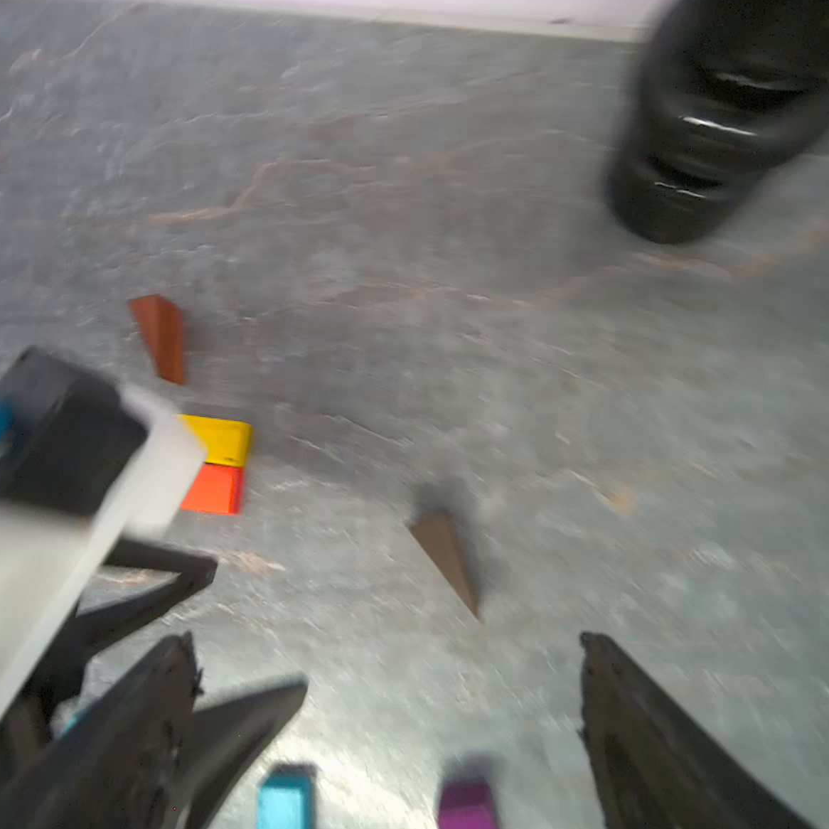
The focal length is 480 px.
> How far forward, along the gripper's axis, is the yellow block from the tips of the jaws? Report lengths in cm. No need to be exact. Reply in plain English.
23 centimeters in the pointing direction.
> If you want to line up with the yellow block, is it a left or a right move? Reply in plain English.
It's left for the yellow block.
